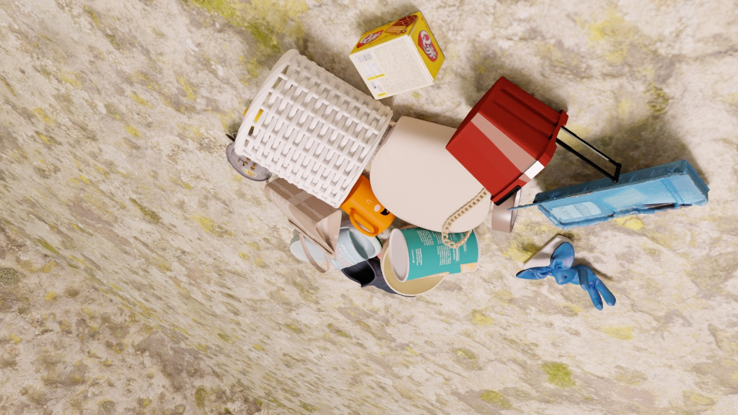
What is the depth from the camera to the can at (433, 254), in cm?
99.7
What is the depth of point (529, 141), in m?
0.68
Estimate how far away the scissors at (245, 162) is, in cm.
111.4
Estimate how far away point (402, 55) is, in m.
0.73
